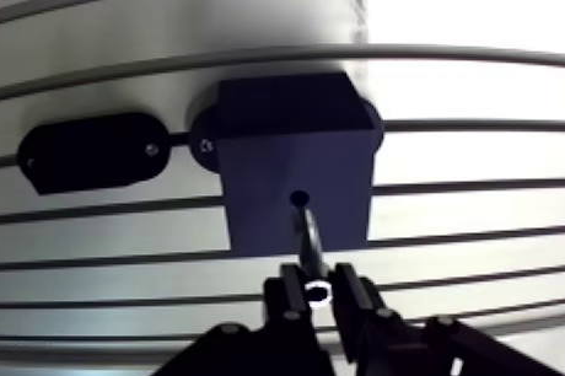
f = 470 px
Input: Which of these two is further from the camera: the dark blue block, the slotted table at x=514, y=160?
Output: The slotted table
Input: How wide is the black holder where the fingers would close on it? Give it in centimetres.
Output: Roughly 4.5 cm
